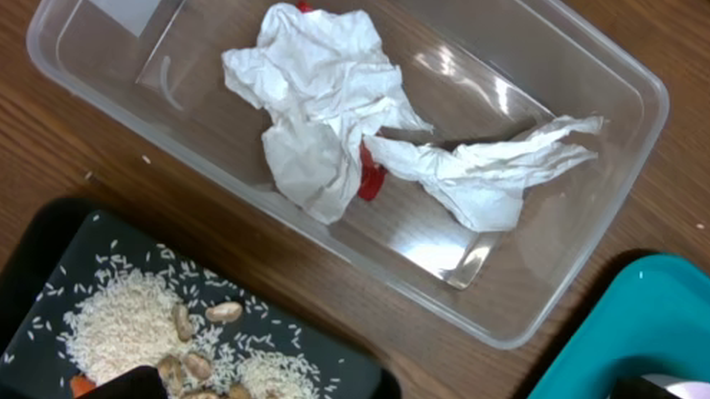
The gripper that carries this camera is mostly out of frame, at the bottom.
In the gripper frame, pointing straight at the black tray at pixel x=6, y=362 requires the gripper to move down.
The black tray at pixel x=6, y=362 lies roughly 363 millimeters from the fingertips.
